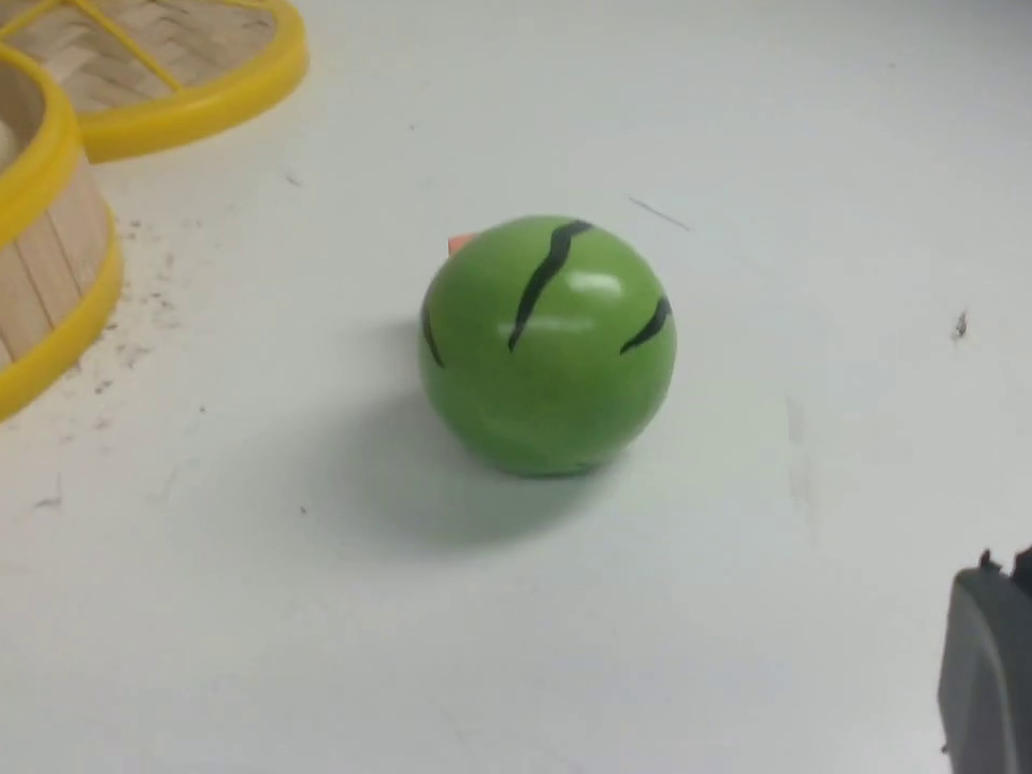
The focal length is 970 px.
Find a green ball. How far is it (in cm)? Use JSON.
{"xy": [548, 343], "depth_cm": 25.5}
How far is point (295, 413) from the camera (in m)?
0.32
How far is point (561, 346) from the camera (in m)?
0.26
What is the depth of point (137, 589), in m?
0.27
